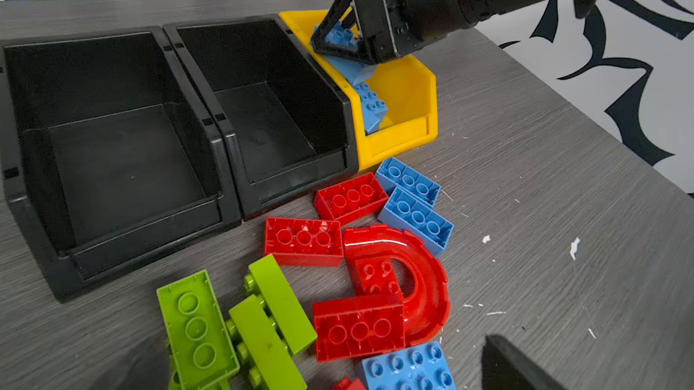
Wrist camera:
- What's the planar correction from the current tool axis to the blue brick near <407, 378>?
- right: 6 centimeters and down: 13 centimeters
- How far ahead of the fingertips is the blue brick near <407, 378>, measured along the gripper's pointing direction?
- 8 centimeters
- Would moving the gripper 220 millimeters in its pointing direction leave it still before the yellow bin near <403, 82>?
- yes
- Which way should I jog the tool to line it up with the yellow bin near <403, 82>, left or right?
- right
